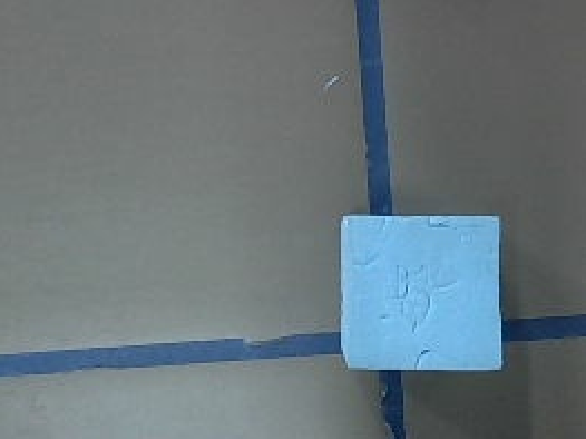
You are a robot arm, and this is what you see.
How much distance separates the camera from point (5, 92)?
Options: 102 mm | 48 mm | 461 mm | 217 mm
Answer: 461 mm
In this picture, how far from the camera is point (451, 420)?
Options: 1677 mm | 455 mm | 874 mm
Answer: 455 mm
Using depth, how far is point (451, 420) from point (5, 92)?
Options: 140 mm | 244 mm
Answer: 244 mm
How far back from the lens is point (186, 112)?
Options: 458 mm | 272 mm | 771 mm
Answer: 458 mm
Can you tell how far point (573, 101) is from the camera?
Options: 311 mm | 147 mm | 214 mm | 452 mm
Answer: 452 mm
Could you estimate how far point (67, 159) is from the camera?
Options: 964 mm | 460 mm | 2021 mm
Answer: 460 mm
